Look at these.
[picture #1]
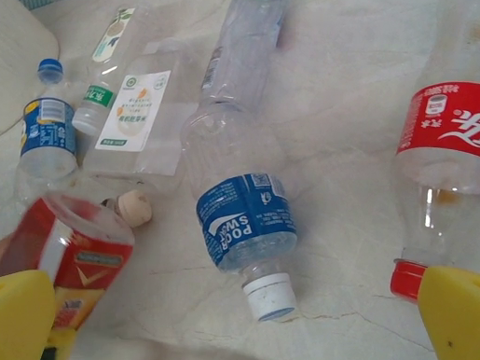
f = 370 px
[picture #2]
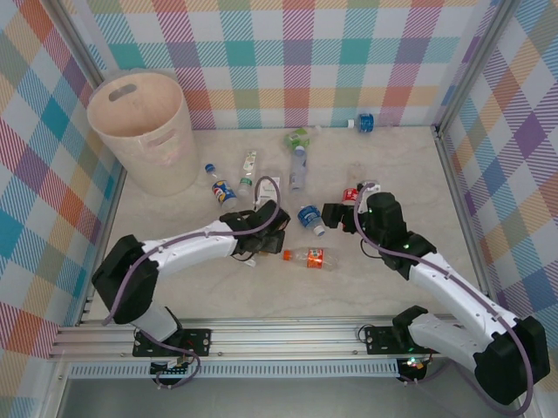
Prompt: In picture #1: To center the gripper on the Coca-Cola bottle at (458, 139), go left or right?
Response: right

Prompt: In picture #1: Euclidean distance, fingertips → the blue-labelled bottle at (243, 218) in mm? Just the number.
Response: 143

